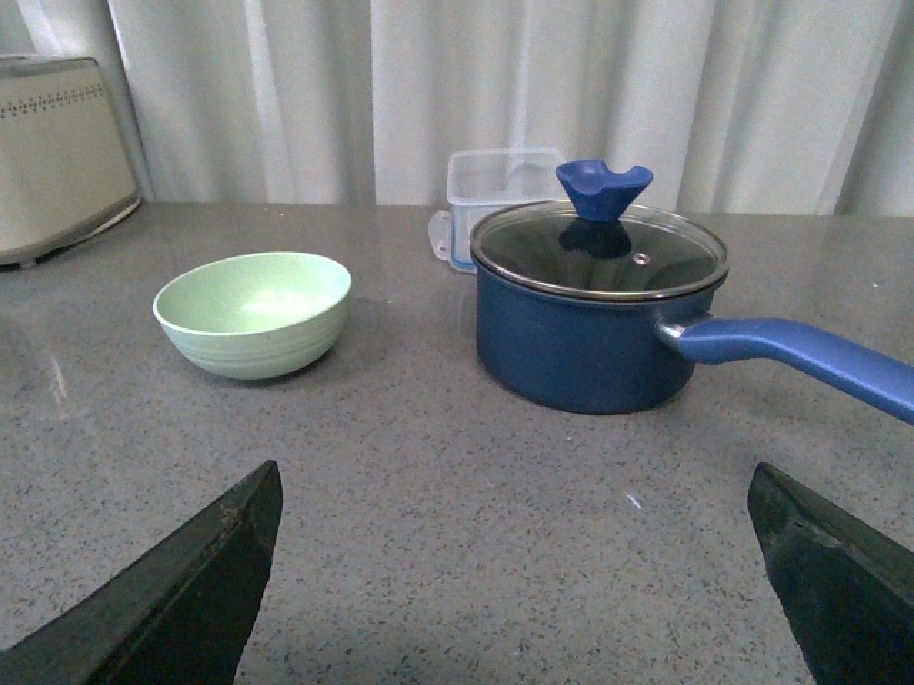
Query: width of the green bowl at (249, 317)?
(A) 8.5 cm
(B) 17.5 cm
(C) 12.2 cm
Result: C
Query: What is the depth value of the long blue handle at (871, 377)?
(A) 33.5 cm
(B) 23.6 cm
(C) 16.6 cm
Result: B
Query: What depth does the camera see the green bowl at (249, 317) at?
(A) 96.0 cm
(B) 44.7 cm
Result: B
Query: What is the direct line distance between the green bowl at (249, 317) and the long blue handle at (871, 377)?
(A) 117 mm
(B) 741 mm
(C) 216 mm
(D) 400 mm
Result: D
